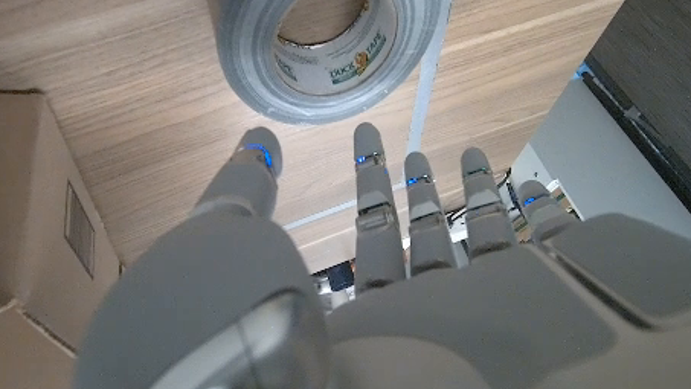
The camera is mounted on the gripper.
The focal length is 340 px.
**Compute the depth of pixel x=557, y=125 in camera coordinates.**
162.3 centimetres.

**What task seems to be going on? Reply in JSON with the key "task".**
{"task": "reaching for a roll of duct tape"}

**Does pixel x=75, y=310 sit beyond the 13 centimetres mark from the camera?**
Yes.

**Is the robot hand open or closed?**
Open, with fingers extended

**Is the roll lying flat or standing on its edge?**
The roll is lying flat on its side.

**What's farther from the viewpoint: pixel x=557, y=31 or pixel x=52, y=272?**
Pixel x=557, y=31.

**Which is the more distant of the tape near x=325, y=3 and pixel x=235, y=23?**
The tape near x=325, y=3.

